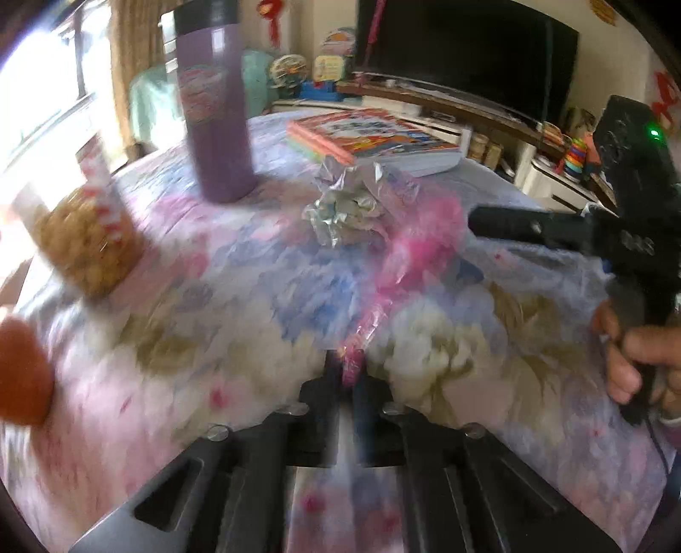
Input: Guess how far the spot at pixel [569, 331] is from the lens.
A. 0.071 m B. 0.044 m C. 0.186 m D. 0.115 m
Output: D
Input: Is it the spot at pixel [555, 238] or the purple tumbler at pixel [214, 98] that's farther from the camera?
A. the purple tumbler at pixel [214, 98] B. the spot at pixel [555, 238]
Output: A
Input: What's the depth of the floral tablecloth at pixel [238, 289] in this frame?
A. 0.126 m B. 0.083 m C. 0.036 m D. 0.055 m
Output: A
Input: Which is the more faraway one, the spot at pixel [484, 303] or the spot at pixel [196, 176]?
A. the spot at pixel [196, 176] B. the spot at pixel [484, 303]
Output: A
Input: how far away is the spot at pixel [143, 263] from the camera in this shot
A. 0.280 m B. 0.137 m
Output: B
Input: How distant is the floral tablecloth at pixel [238, 289] from the spot at pixel [484, 303]?
A. 0.128 m B. 0.065 m C. 0.033 m D. 0.017 m
Output: A
Input: Depth estimate for the spot at pixel [279, 308], please.
A. 0.069 m B. 0.120 m C. 0.210 m D. 0.039 m
Output: B
